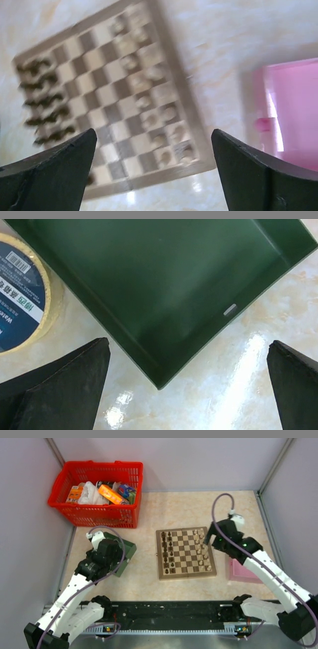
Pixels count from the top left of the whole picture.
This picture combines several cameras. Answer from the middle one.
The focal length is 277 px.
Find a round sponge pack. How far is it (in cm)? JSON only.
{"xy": [1, 301], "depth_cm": 22.4}
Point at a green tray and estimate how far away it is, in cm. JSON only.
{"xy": [160, 248], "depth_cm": 27.6}
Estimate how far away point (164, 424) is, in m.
0.29
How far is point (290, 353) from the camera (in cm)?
11.9
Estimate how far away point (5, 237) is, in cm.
22.2
